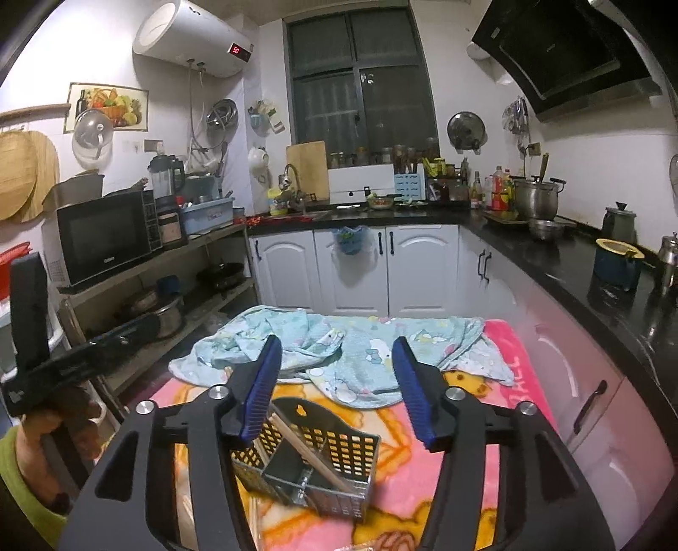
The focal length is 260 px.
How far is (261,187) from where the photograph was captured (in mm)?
1862

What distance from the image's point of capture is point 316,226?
4.771 ft

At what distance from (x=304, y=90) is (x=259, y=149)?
72.6 centimetres

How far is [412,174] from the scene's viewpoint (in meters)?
1.72

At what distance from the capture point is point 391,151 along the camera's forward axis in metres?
1.75

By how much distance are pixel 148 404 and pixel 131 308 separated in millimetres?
1163

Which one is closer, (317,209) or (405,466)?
(405,466)

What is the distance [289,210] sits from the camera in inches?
76.76

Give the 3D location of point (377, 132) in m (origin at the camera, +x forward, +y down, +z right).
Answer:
(1.778, -1.133, 0.319)

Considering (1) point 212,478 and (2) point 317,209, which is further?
(2) point 317,209

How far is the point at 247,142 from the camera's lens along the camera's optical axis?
1.63m

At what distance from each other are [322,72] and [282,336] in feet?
7.13

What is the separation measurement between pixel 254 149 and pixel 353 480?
6.540 ft

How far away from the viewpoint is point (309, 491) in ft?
0.64

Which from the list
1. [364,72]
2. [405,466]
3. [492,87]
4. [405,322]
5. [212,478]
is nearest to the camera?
[212,478]

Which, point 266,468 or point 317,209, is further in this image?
point 317,209

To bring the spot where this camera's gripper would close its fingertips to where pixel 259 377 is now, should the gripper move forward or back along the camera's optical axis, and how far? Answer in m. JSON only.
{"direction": "back", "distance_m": 0.041}

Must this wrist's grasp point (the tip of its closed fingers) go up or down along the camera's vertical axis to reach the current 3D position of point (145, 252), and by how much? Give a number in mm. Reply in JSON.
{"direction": "up", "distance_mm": 137}

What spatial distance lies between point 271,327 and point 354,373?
0.26 meters

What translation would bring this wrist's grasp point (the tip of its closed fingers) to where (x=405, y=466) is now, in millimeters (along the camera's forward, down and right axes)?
(160, 230, 96)

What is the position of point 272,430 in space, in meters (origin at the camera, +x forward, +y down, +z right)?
(0.283, 0.193, -0.082)

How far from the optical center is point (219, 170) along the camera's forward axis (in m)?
1.66

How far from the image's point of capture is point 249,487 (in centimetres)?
25.8

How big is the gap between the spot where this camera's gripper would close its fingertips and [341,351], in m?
0.42

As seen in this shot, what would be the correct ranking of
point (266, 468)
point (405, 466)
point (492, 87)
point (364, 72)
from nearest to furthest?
1. point (266, 468)
2. point (405, 466)
3. point (492, 87)
4. point (364, 72)

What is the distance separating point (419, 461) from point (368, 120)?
211.7 cm

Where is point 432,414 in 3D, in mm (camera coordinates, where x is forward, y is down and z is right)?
(69, 42, 30)
